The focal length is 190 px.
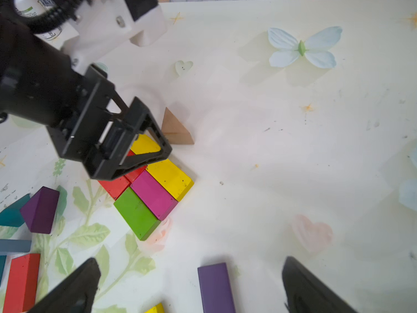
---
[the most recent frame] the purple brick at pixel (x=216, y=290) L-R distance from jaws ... Right by 1 inch
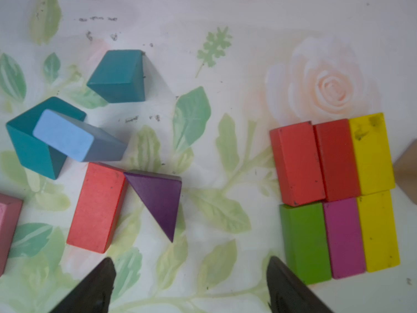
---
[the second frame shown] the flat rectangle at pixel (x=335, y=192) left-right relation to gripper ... Right
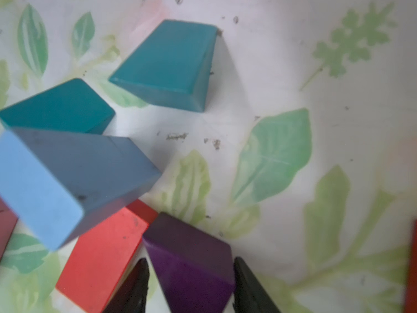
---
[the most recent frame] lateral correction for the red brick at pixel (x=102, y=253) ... Left by 2 inches
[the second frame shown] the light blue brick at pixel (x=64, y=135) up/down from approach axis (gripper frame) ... Up by 2 inches
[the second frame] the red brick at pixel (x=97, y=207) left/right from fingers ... Left by 3 inches
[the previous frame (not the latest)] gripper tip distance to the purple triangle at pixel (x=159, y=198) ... 2 inches
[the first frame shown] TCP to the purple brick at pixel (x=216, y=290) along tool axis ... 2 inches
